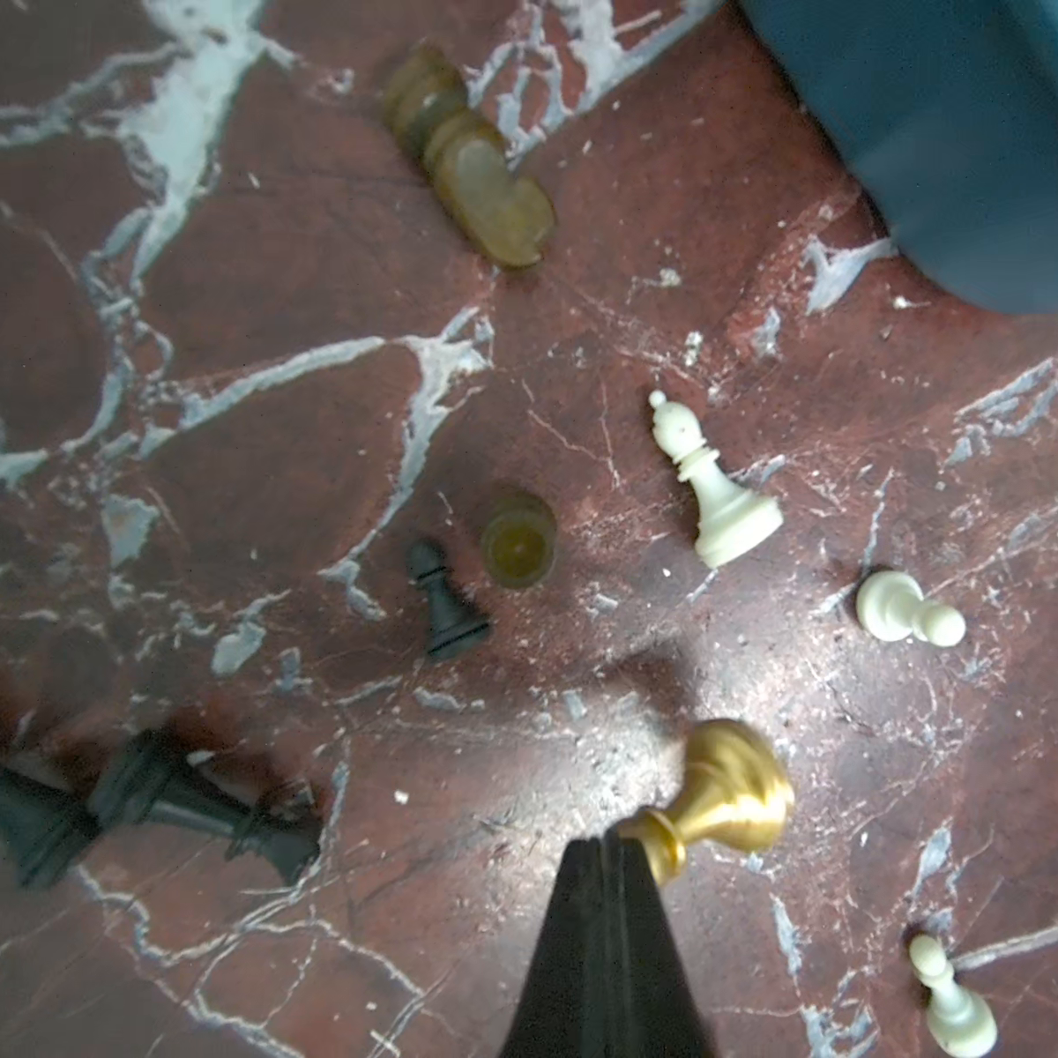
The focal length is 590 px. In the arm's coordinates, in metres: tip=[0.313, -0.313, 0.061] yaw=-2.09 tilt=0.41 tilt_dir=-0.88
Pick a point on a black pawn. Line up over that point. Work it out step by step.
Black pawn: pixel (458, 626)
Going straight down, the gripper lands at: (572, 734)
Gap right in the image ≈ -0.024 m
Gap up in the image ≈ 0.029 m
Image right, in the arm's axes = (cos(yaw), sin(yaw)) = (cos(-2.09), sin(-2.09)) = (-0.496, -0.868)
Image up, in the arm's axes = (-sin(yaw), cos(yaw)) = (0.868, -0.496)
Move = gap right × image right + gap up × image up = -0.024 × (-0.496, -0.868) + 0.029 × (0.868, -0.496) = (0.037, 0.006) m
Target = tip + move = (0.313, -0.313) + (0.037, 0.006) = (0.350, -0.307) m
Distance to move = √(0.037² + 0.006²) = 0.037 m
Already lined up (within 0.02 m)? 0.037 ≥ 0.02, so no
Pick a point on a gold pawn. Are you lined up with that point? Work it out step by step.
Gold pawn: pixel (735, 799)
Going straight down, the gripper lands at: (572, 734)
Gap right in the image ≈ 0.027 m
Gap up in the image ≈ 0.001 m
Image right, in the arm's axes = (cos(yaw), sin(yaw)) = (cos(-2.09), sin(-2.09)) = (-0.496, -0.868)
Image up, in the arm's axes = (-sin(yaw), cos(yaw)) = (0.868, -0.496)
Move = gap right × image right + gap up × image up = 0.027 × (-0.496, -0.868) + 0.001 × (0.868, -0.496) = (-0.013, -0.024) m
Target = tip + move = (0.313, -0.313) + (-0.013, -0.024) = (0.300, -0.337) m
Distance to move = √((-0.013)² + (-0.024)²) = 0.027 m
Lined up (within 0.02 m)? 0.027 ≥ 0.02, so no
